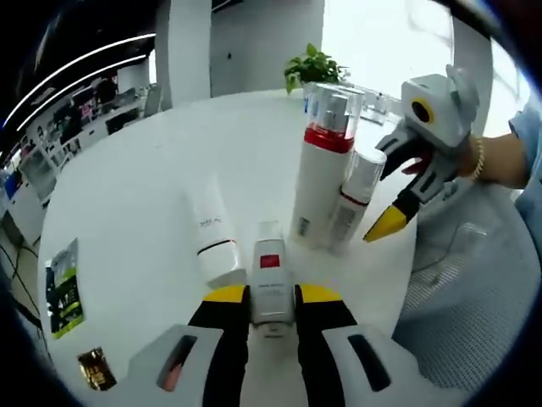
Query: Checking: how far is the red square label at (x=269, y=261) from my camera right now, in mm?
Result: Roughly 120 mm.
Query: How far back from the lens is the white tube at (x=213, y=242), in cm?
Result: Roughly 16.4 cm.
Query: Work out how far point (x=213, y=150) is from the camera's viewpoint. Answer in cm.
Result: Roughly 37.4 cm.
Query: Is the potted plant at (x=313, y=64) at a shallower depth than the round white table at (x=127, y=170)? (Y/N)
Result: N.
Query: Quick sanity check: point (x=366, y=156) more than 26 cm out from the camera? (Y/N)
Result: N.
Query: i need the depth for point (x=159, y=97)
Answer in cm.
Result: Roughly 130.5 cm.
